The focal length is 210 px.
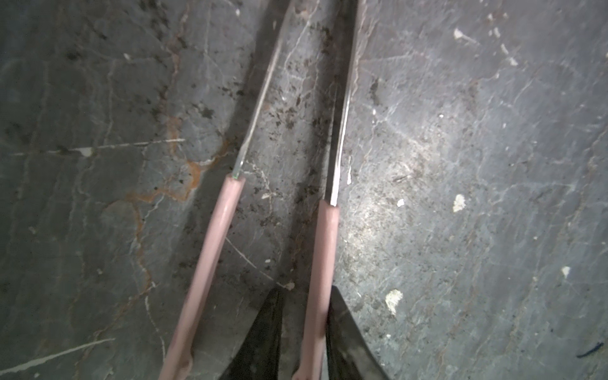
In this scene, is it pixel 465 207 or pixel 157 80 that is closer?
pixel 157 80

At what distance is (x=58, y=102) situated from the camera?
0.07m

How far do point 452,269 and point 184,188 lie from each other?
12.5cm

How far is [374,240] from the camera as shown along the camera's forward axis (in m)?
0.10

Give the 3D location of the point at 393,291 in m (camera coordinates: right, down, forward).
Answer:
(0.043, 0.049, 0.101)

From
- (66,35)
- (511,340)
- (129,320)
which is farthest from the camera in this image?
(511,340)

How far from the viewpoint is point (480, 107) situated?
0.09 metres

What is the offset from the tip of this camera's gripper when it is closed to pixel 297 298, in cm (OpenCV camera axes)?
(-0.3, 0.0, 0.2)

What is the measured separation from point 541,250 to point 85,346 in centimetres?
21.5

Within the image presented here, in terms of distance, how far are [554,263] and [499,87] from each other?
8.9 centimetres

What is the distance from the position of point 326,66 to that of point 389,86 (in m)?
0.03

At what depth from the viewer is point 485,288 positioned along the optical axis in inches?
4.15

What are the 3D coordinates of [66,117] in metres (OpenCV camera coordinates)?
(-0.085, -0.021, 0.076)

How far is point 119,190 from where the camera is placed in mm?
82

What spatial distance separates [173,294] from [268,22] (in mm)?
109

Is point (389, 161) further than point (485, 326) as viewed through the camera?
No

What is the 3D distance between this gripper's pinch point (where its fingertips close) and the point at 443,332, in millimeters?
75

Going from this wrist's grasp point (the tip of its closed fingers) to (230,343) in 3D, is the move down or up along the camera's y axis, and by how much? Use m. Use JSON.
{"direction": "down", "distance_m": 0.020}

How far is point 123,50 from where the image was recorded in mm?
74

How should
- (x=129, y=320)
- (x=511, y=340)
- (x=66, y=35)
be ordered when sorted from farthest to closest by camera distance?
(x=511, y=340) > (x=129, y=320) > (x=66, y=35)

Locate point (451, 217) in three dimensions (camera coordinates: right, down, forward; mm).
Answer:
(67, 15, 97)

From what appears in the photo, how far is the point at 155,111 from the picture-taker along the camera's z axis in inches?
3.08

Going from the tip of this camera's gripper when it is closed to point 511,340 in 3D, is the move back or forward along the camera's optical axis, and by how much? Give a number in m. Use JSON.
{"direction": "forward", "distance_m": 0.018}

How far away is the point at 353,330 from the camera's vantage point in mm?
71

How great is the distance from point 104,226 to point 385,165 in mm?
116

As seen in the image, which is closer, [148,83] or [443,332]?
[148,83]

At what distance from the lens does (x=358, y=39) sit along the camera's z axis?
80 mm
